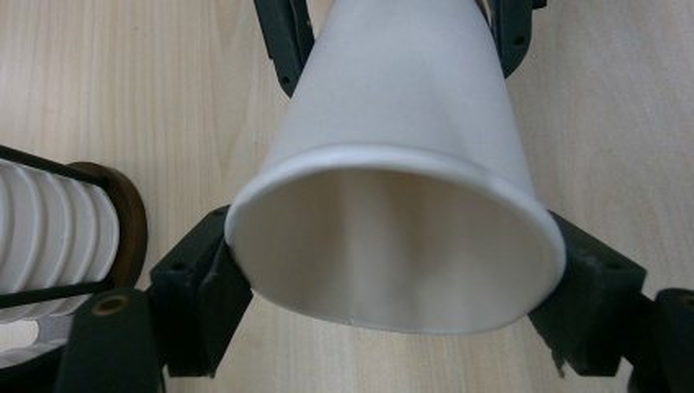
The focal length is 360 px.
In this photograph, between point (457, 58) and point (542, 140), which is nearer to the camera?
point (457, 58)

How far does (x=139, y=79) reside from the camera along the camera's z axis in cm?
24.4

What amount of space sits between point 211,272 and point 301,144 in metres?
0.033

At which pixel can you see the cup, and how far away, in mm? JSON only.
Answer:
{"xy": [393, 164], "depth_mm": 53}

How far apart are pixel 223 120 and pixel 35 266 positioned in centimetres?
12.0

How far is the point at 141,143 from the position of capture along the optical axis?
23.4cm

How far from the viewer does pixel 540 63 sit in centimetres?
17.0

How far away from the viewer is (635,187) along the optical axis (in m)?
0.151

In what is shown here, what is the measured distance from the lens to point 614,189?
6.05 inches

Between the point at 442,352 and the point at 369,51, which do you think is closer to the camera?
the point at 369,51

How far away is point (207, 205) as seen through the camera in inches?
8.31

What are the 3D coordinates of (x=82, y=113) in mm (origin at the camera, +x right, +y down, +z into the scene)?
(-191, -60, 255)

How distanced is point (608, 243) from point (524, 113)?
68mm

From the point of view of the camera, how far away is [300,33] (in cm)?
12.6

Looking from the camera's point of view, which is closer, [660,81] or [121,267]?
[660,81]

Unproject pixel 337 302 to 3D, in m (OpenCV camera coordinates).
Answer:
(-0.002, 0.028, 0.095)

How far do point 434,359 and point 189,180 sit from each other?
170 millimetres

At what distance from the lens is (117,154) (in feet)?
0.783
